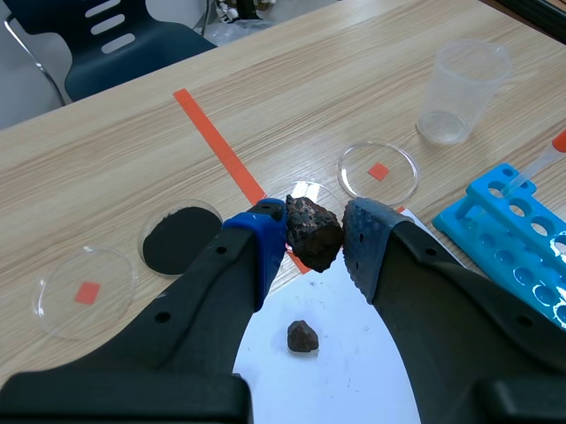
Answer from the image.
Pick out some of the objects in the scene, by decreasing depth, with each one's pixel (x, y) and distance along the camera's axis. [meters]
- dark blue chair: [111, 43]; 1.078 m
- orange tape strip: [378, 171]; 0.403 m
- clear plastic cup: [467, 74]; 0.401 m
- clear petri dish: [386, 174]; 0.400 m
- orange tape strip: [244, 179]; 0.400 m
- clear petri dish: [318, 193]; 0.387 m
- black powder dish: [172, 240]; 0.356 m
- clear petri dish: [87, 293]; 0.329 m
- orange tape strip: [87, 294]; 0.329 m
- blue test tube rack: [513, 238]; 0.326 m
- white paper sheet: [357, 374]; 0.288 m
- plastic pipette: [547, 158]; 0.261 m

